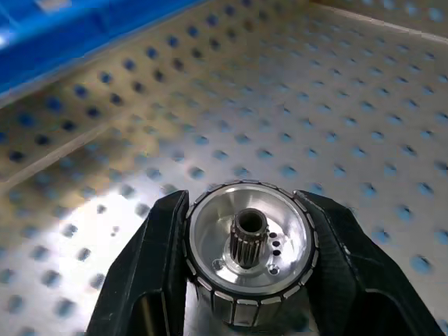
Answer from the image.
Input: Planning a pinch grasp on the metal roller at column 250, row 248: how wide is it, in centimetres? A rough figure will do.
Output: 3 cm.
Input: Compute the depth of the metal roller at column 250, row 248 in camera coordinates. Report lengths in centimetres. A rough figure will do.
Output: 7 cm.
